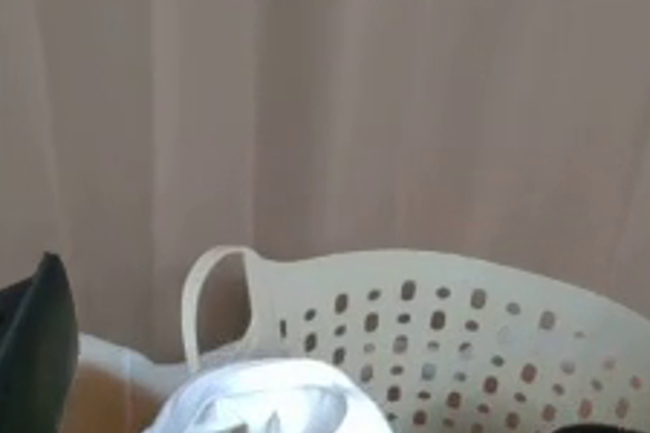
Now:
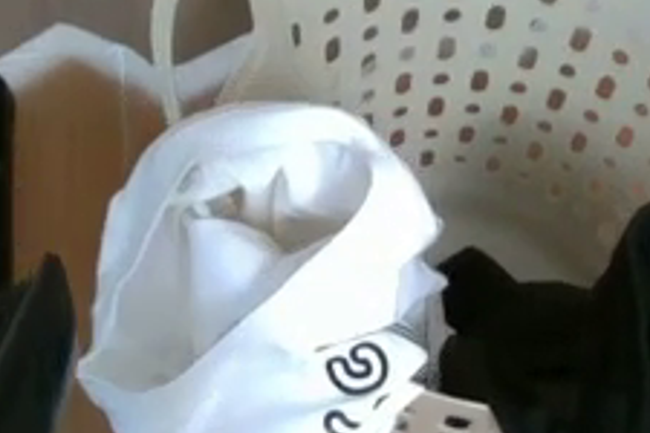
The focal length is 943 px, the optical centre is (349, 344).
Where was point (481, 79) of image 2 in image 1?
[429, 370]
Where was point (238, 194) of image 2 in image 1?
[241, 429]
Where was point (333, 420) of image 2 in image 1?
out of view
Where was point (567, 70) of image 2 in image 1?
[498, 360]
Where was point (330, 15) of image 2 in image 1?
[309, 315]
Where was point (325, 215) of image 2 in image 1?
out of view
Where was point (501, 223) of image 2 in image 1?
out of view
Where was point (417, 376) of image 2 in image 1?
out of view
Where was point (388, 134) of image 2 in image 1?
hidden
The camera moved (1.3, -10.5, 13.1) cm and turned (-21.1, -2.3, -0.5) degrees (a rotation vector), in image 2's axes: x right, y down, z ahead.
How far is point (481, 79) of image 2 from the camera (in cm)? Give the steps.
In image 1: (429, 370)
Lens distortion: small
Without the rotation = (429, 370) rotated by (21.1, 2.3, 0.5) degrees = (475, 10)
Disparity in y = 10 - 79 = -69 px
Pixels from centre = 10 - 344 = -334 px
Depth = (focal length * move down - pixels from centre * move ahead) / disparity = (943 * (-10.5) - (-334) * 13.1) / (-69) = (-9901.5 - (-4375.4)) / (-69) = -5526.1 / (-69) = 80.1 cm
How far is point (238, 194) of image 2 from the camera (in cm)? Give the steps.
In image 1: (241, 429)
Lens distortion: small
Without the rotation = (241, 429) rotated by (21.1, 2.3, 0.5) degrees = (277, 74)
Disparity in y = 74 - 194 = -120 px
Pixels from centre = 74 - 344 = -270 px
Depth = (focal length * move down - pixels from centre * move ahead) / disparity = (943 * (-10.5) - (-270) * 13.1) / (-120) = (-9901.5 - (-3537)) / (-120) = -6364.5 / (-120) = 53.0 cm
